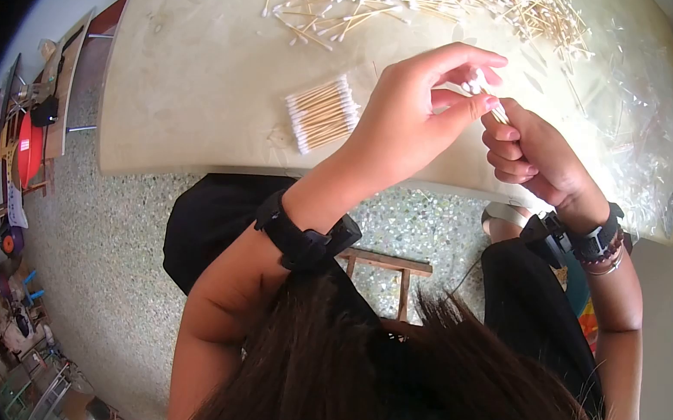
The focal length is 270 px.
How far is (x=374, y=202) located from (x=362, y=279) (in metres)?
0.235

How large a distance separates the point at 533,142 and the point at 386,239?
1.966 ft

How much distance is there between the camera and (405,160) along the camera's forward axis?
0.513 feet

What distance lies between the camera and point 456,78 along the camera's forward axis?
16.5 centimetres

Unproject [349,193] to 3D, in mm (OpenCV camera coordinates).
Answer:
(8, -10, 167)

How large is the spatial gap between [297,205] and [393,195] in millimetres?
569

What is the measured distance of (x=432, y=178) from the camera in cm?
29.9

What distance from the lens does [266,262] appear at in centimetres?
18.5

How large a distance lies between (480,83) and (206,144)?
313 millimetres

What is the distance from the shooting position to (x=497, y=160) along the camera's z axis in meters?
0.195

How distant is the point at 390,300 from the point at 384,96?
72.9 centimetres

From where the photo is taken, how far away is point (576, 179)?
0.142 meters

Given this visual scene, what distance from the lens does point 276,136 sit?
0.989 ft

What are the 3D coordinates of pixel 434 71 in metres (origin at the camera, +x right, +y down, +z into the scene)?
(0.054, -0.083, 0.133)

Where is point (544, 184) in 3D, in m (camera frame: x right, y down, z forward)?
(0.175, -0.027, 0.175)

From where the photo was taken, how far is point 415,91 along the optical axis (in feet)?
0.450

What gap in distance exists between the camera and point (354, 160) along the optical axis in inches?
6.30
